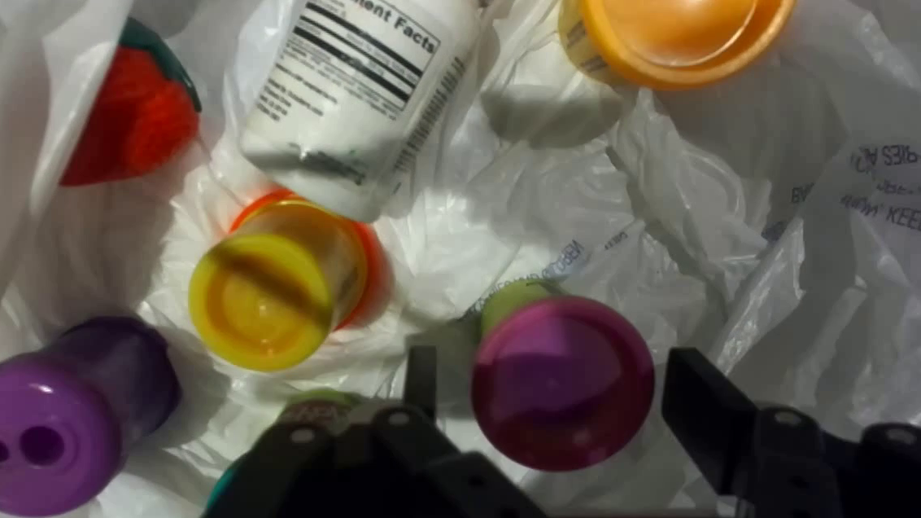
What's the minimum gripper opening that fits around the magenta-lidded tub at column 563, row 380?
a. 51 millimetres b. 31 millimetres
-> a.
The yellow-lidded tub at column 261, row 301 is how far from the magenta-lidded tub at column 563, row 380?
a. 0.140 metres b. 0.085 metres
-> b.
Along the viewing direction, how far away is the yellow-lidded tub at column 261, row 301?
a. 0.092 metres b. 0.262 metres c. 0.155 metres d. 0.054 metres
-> c.
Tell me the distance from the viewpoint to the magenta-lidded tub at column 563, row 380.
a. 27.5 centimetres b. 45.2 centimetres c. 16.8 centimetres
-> c.
